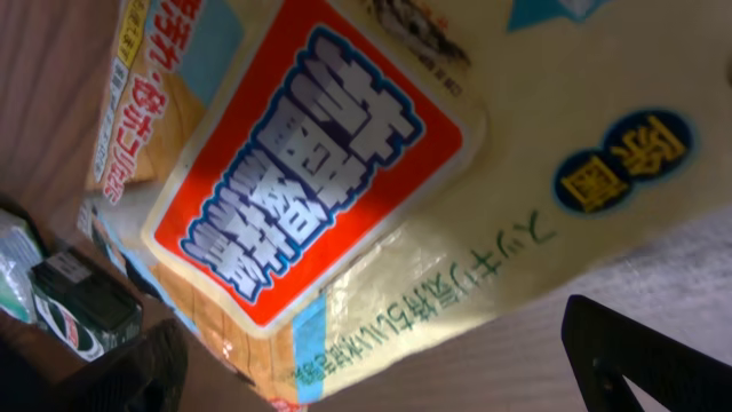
Must the end effector translate rightward to align with the packet at <430, 240>?
Answer: Yes
How far should the fingers shift up or down, in the wrist frame, to be in line with the packet at <430, 240>?
Answer: Up by 3.0cm
How far from the camera would you say the packet at <430, 240> is?
Answer: Around 8.1cm
